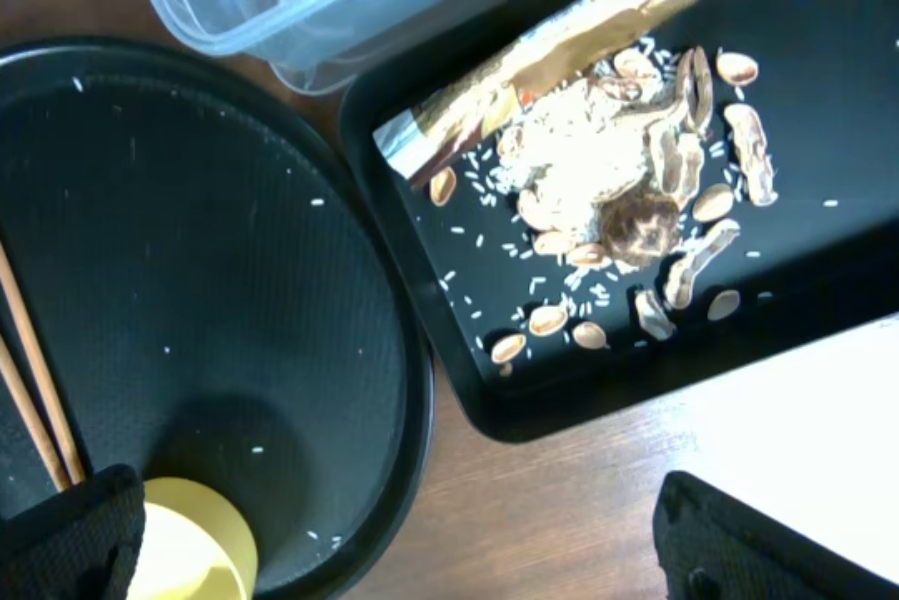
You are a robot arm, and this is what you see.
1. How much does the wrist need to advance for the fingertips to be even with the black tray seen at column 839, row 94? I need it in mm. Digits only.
188
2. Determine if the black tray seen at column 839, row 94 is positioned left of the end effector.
No
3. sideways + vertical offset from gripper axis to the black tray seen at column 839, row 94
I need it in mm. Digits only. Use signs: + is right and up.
[199, 55]
